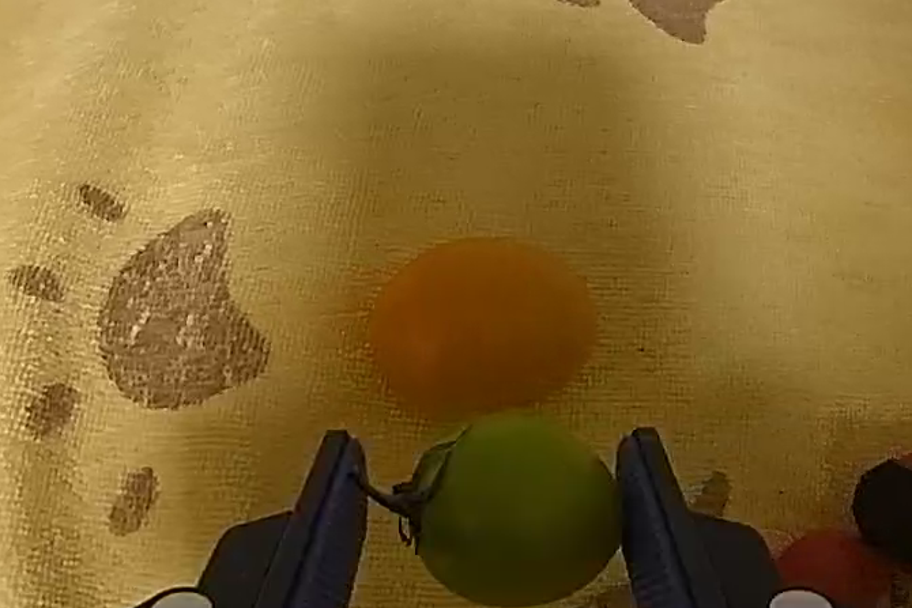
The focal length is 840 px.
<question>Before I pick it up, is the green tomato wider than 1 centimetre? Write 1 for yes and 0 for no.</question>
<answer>1</answer>
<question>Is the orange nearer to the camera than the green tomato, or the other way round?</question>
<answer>The green tomato is in front.</answer>
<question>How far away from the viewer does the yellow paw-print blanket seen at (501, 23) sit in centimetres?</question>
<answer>That's 22.5 centimetres.</answer>
